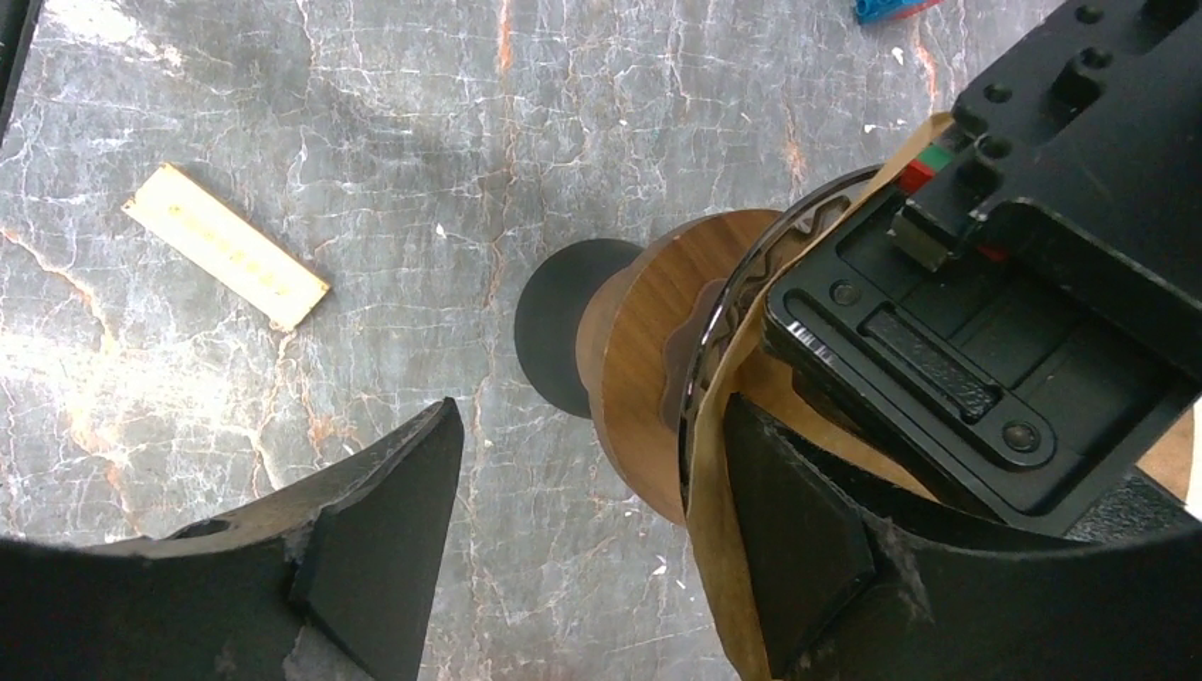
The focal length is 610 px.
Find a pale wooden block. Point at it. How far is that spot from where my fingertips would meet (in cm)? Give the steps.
Where the fingertips would meet: at (591, 411), depth: about 15.0 cm
Pale wooden block: at (173, 206), depth: about 23.6 cm
Ahead = object depth - fingertip depth = 23.6 - 15.0 = 8.6 cm
Right of the fingertips: about -16.4 cm
Down from the fingertips: about -7.0 cm
Straight-line distance = sqrt(ahead^2 + right^2 + down^2) = sqrt(8.6^2 + (-16.4)^2 + (-7.0)^2) = 19.8 cm
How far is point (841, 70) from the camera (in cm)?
34.9
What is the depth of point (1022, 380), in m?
0.09
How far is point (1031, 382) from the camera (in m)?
0.09
